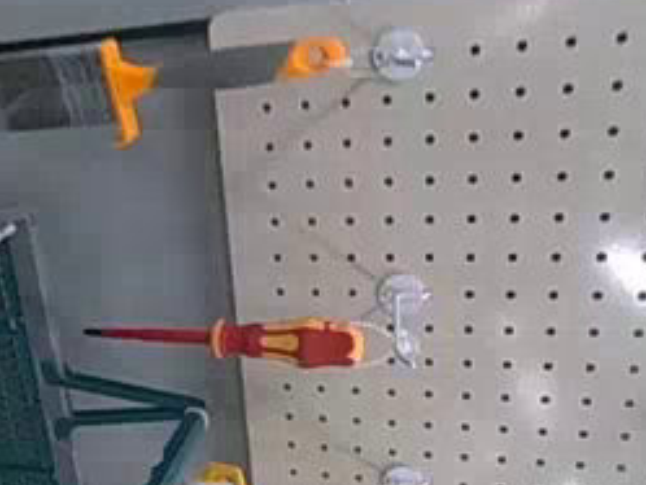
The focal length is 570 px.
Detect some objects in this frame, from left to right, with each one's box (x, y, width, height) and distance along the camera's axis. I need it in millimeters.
- orange handled brush: [86, 319, 277, 49], 361 mm
- yellow plastic tool: [99, 36, 251, 112], 342 mm
- white pegboard hook: [371, 29, 65, 54], 379 mm
- white pegboard hook: [376, 272, 57, 96], 427 mm

